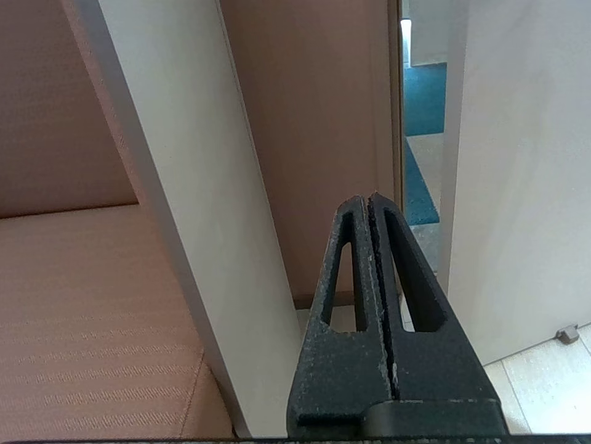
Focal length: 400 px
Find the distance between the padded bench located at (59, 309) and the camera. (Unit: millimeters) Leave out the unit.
597
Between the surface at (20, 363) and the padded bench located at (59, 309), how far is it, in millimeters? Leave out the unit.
87
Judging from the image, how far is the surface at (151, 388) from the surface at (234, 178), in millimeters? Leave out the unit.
315
